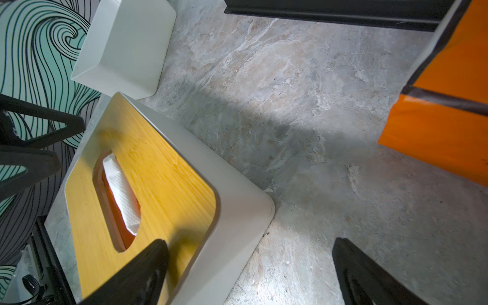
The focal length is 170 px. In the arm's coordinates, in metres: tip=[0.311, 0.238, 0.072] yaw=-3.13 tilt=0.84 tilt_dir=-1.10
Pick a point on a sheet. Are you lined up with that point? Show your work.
Sheet: pixel (121, 189)
Going straight down, the gripper lands at: (285, 229)
Error right in the image ≈ -0.110 m
Error up in the image ≈ 0.031 m
Image right, in the arm's axes = (cos(yaw), sin(yaw)) = (cos(-3.13), sin(-3.13)) = (-1.000, -0.012)
Image up, in the arm's axes = (-sin(yaw), cos(yaw)) = (0.012, -1.000)
Move = error right × image right + error up × image up = -0.110 × (-1.000, -0.012) + 0.031 × (0.012, -1.000) = (0.110, -0.030) m
New position = tip + move = (0.311, 0.238) + (0.110, -0.030) = (0.421, 0.208) m
Length of the move = √(0.110² + (-0.030)²) = 0.114 m
Lined up (within 0.02 m)? 0.114 ≥ 0.02, so no
